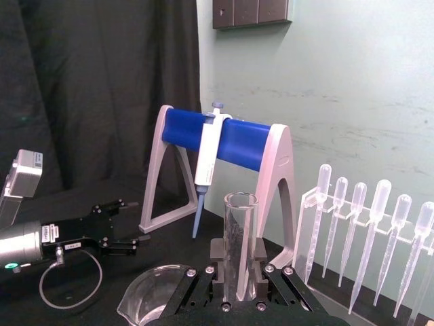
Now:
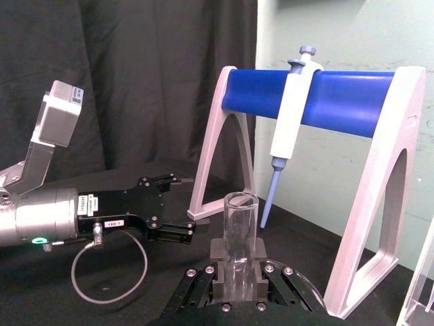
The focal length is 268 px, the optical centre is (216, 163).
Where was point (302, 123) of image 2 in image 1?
[218, 158]
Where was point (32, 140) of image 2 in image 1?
[5, 195]
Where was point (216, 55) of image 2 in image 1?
[163, 80]
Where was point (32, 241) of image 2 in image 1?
[5, 266]
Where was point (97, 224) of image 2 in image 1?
[58, 248]
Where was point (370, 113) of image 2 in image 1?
[258, 154]
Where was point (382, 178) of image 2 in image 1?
[265, 201]
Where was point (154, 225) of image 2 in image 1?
[105, 244]
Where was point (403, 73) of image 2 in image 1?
[274, 129]
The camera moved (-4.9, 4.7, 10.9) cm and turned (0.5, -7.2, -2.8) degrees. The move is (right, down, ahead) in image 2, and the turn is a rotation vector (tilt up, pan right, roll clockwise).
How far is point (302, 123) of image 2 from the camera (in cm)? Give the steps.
Match in image 1: (218, 158)
Lens distortion: small
Corrected for the turn = (218, 158) rotated by (-0.5, 7.2, 2.8) degrees = (252, 161)
Disparity in x = 252 - 302 = -50 px
Pixels from centre = 252 - 216 = 36 px
Depth = (focal length · move right - pixels from centre · move ahead) / disparity = (268 · (-4.9) - 36 · 10.9) / (-50) = (-1313.2 - 392.4) / (-50) = -1705.6 / (-50) = 34.1 cm
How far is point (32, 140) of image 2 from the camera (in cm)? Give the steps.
Match in image 1: (5, 195)
Lens distortion: small
Corrected for the turn = (5, 195) rotated by (-0.5, 7.2, 2.8) degrees = (54, 186)
Disparity in y = 186 - 140 = 46 px
Pixels from centre = 186 - 163 = 23 px
Depth = (focal length · move down - pixels from centre · move ahead) / disparity = (268 · 4.7 - 23 · 10.9) / 46 = (1259.6 - 250.7) / 46 = 1008.9 / 46 = 21.9 cm
